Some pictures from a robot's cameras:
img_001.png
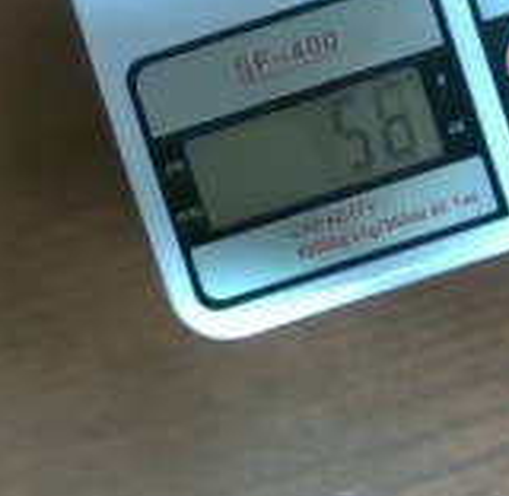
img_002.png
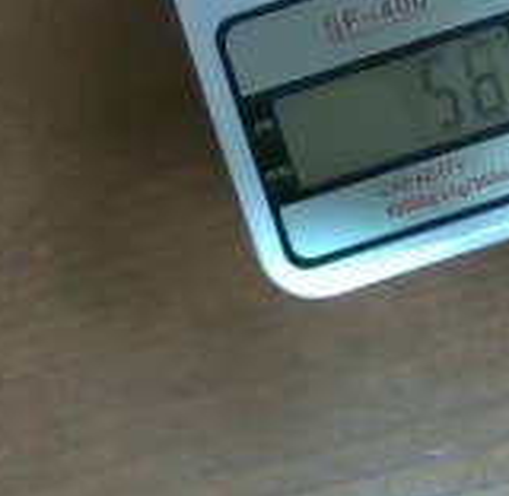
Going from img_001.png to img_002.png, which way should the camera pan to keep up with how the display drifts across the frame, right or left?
right
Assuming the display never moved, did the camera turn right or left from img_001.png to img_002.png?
left
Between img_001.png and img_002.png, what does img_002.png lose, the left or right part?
right
